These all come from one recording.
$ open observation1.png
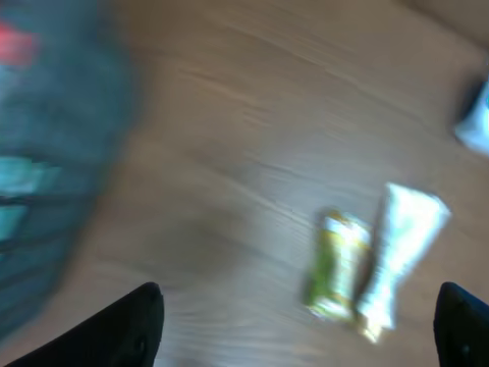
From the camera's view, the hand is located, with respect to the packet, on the left.
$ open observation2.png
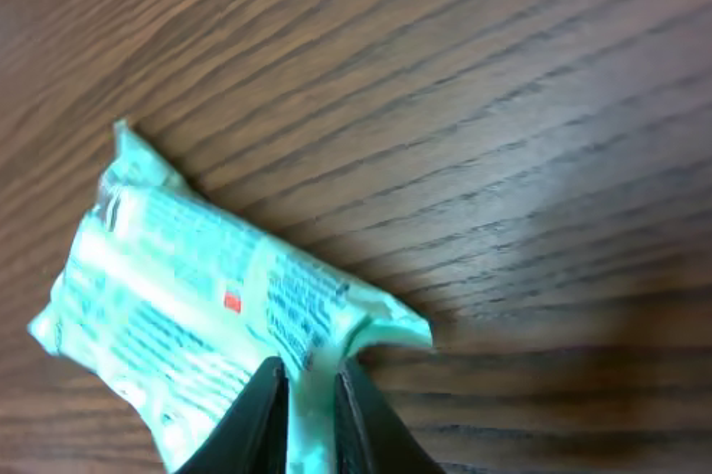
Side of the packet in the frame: left.
